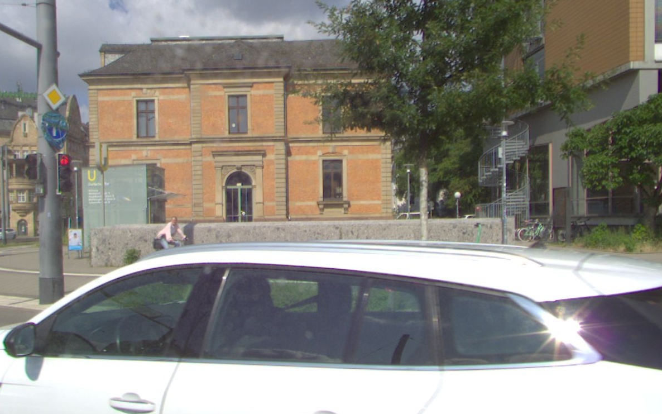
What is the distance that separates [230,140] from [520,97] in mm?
29439

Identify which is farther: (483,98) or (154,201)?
(154,201)

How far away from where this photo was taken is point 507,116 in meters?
8.71

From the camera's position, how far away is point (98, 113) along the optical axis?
3512 cm

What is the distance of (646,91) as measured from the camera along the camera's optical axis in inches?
1024

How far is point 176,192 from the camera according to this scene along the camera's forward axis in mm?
35519

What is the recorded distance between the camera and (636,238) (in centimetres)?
2361

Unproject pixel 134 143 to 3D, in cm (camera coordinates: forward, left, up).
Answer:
(3517, 1304, 404)

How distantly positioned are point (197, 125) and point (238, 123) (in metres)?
2.65

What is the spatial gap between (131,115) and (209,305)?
34493 mm

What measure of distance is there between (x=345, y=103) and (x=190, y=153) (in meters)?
29.4

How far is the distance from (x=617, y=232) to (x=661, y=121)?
15.0 feet

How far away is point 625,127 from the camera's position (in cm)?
2418

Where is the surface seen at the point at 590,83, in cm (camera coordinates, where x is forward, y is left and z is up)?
(693, -301, 138)

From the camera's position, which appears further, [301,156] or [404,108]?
[301,156]

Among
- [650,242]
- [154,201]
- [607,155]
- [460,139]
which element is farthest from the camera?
[154,201]

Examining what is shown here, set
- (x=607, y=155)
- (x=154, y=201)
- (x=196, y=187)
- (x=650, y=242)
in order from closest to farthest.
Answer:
(x=650, y=242) → (x=607, y=155) → (x=154, y=201) → (x=196, y=187)

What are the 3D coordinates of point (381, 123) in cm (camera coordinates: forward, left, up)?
(857, -74, 122)

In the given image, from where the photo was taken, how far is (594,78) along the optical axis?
22.0 feet

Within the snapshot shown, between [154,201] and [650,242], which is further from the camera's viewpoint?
[154,201]

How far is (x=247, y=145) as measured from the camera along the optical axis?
35.3 m

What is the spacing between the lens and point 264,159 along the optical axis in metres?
35.4

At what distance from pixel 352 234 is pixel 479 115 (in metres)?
11.4
